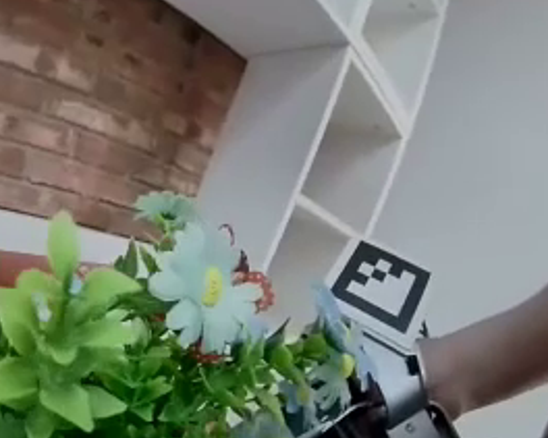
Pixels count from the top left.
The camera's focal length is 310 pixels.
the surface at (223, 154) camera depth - 61.9 centimetres
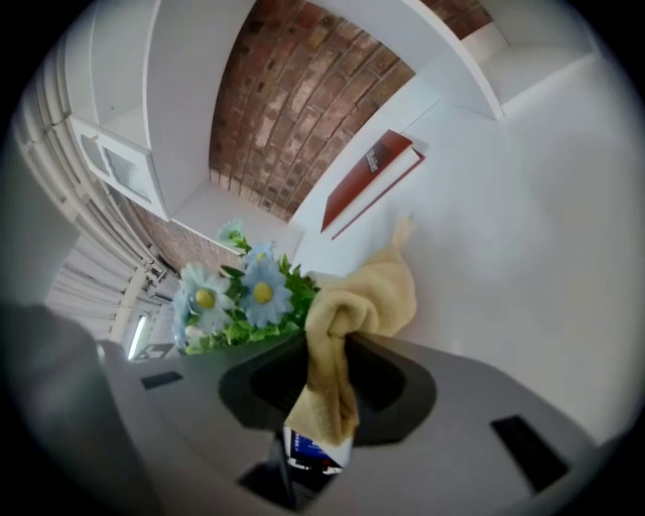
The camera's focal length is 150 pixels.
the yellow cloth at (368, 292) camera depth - 11.8 centimetres
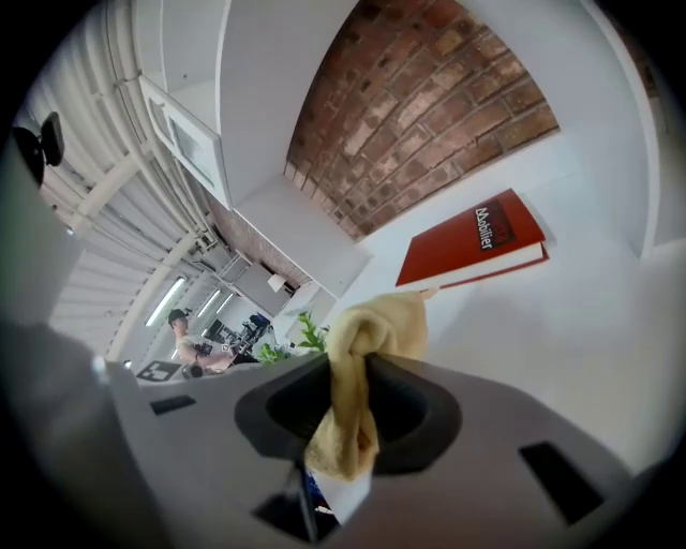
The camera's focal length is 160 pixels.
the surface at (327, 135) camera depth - 43.1 centimetres
